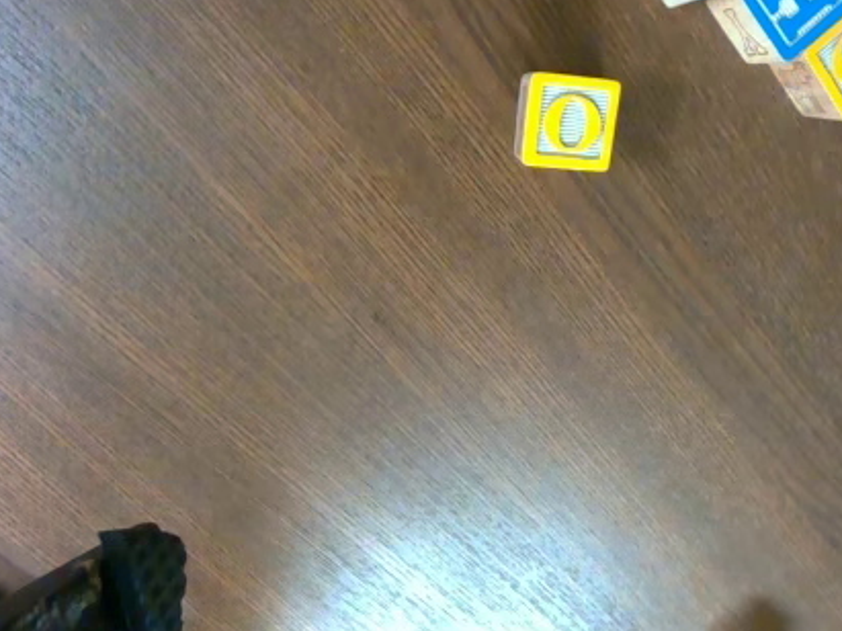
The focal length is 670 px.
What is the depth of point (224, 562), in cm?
30.7
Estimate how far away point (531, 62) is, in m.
0.246
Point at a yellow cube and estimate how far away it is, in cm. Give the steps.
Pixel: (564, 101)
Edges: (517, 117), (614, 127)
Size in the image = sqrt((614 - 517)^2 + (127 - 117)^2) = 98 px
Real size: about 3.3 cm
Distance from the camera = focal length * real size / size in the image = 670 * 3.3 / 98 = 22.6 cm
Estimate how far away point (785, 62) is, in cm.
23.9
